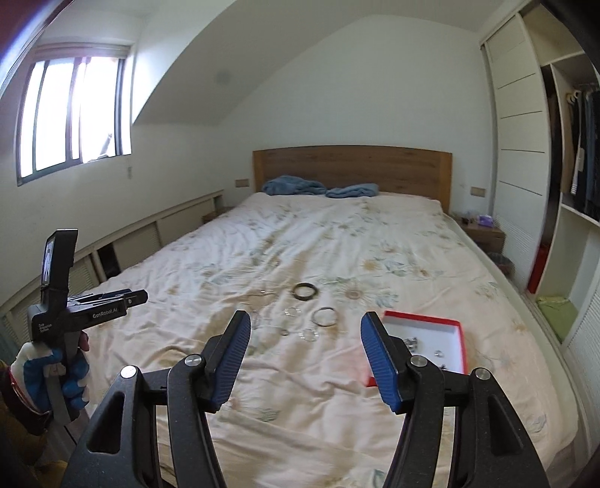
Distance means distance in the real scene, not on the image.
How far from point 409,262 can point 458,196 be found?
151.5 centimetres

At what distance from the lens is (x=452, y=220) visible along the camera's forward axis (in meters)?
1.442

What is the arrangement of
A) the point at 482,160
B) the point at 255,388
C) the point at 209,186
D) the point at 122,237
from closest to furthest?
the point at 255,388
the point at 122,237
the point at 482,160
the point at 209,186

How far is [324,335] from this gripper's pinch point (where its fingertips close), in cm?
43.8

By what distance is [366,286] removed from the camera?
70.6 centimetres

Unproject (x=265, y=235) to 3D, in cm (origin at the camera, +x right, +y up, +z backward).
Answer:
(-20.1, 10.2, -116.1)

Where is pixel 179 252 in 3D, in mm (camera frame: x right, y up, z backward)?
(-634, 15, -1048)

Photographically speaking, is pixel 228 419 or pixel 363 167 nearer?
pixel 228 419

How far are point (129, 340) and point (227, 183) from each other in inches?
86.61

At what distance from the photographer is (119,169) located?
3.758 ft

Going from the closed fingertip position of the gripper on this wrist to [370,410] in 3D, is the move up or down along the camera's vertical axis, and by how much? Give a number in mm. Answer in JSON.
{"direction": "down", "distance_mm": 236}

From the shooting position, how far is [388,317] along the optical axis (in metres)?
0.538

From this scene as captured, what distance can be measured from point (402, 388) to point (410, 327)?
52.4cm

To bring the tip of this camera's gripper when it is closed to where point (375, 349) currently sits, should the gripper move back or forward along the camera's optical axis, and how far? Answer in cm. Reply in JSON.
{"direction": "back", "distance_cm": 3.4}

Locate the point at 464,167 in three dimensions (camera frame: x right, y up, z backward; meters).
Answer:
(1.460, 0.814, -1.649)

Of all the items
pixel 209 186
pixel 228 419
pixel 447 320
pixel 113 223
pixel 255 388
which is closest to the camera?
pixel 228 419

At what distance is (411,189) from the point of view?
183.2 cm

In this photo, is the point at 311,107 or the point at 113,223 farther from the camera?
the point at 311,107

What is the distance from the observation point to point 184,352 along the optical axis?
43.7cm

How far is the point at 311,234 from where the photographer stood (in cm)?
115.0

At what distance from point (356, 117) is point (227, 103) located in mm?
1250

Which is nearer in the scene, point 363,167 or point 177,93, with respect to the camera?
point 177,93

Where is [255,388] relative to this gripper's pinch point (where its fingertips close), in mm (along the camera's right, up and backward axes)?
(-95, -215, -250)

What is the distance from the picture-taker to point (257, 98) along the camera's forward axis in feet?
6.213

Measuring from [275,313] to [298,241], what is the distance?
52.4cm

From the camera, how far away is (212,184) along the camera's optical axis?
7.389 feet

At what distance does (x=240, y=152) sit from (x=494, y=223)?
101.34 inches
